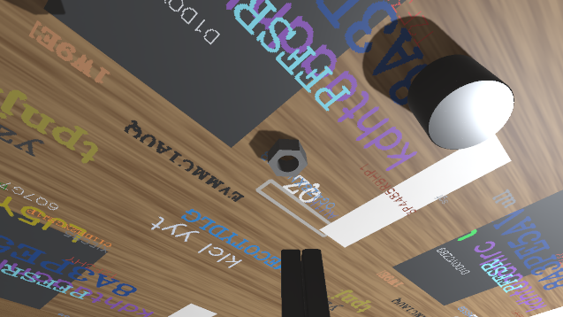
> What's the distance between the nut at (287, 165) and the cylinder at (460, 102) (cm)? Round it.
12 centimetres
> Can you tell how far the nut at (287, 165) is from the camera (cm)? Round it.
24 centimetres
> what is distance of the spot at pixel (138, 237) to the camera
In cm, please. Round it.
30 centimetres
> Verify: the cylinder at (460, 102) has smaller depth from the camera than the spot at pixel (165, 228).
Yes
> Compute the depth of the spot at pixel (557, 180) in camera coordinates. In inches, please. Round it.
11 inches
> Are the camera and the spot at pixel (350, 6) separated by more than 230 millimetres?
No
